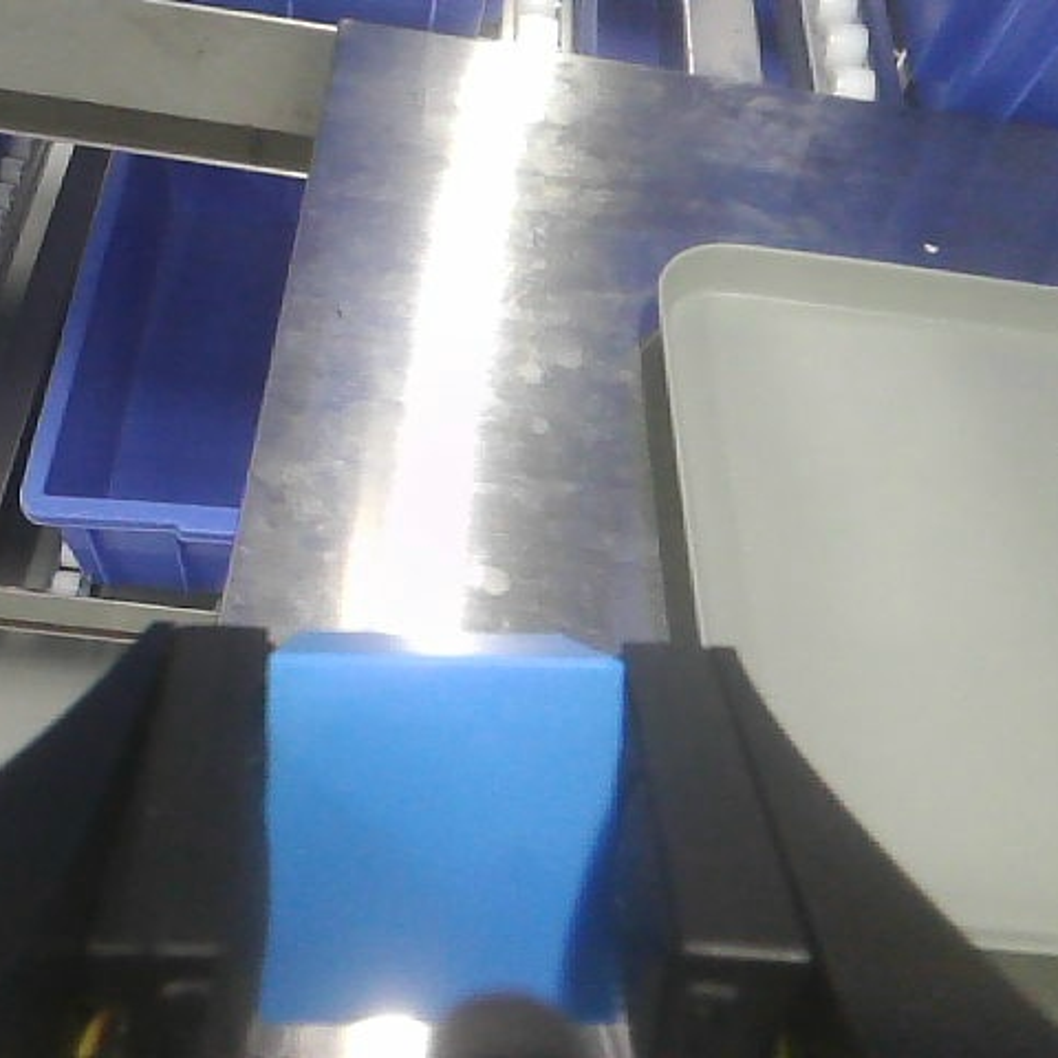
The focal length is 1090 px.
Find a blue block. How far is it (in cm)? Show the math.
Location: (439, 770)
Edge pixels: (444, 1011), (449, 640)
Apparent span = √((449 − 444)² + (1011 − 640)²) = 371 px
Physical span ≈ 3.6 cm
Distance = focal length × physical span ÷ apparent span = 1090 × 3.6 ÷ 371 = 10.6 cm
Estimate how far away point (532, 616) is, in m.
0.309
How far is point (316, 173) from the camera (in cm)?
41.3
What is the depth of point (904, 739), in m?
0.294
